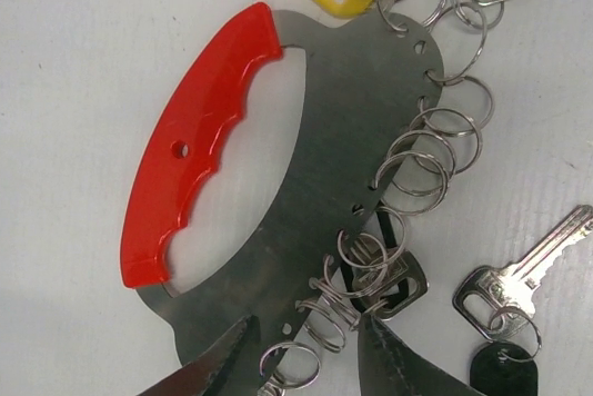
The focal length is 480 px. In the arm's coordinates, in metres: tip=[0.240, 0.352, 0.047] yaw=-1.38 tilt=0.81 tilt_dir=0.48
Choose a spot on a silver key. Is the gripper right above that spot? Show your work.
Silver key: at (506, 285)
Where the gripper would land: (331, 307)
Gap right in the picture ~ 0.060 m
Gap up in the picture ~ 0.010 m
Picture right, in the arm's axes = (cos(yaw), sin(yaw)) = (cos(-1.38), sin(-1.38)) = (0.190, -0.982)
Picture up, in the arm's axes = (-sin(yaw), cos(yaw)) = (0.982, 0.190)
Move = gap right * picture right + gap up * picture up = 0.060 * (0.190, -0.982) + 0.010 * (0.982, 0.190) = (0.021, -0.057) m
New position = tip + move = (0.240, 0.352) + (0.021, -0.057) = (0.261, 0.295) m
Distance to move = sqrt(0.021**2 + (-0.057)**2) = 0.061 m
Lined up (within 0.02 m)? 0.061 >= 0.02, so no
